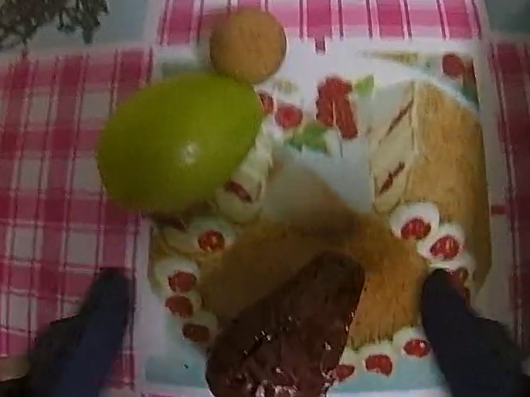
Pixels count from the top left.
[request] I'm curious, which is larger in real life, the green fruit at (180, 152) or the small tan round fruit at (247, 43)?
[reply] The green fruit.
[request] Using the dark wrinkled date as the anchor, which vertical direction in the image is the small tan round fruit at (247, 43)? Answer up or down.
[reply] Up.
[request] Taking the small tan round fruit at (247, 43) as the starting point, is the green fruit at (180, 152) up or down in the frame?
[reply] Down.
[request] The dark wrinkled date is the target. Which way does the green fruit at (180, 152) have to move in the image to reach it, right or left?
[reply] Right.
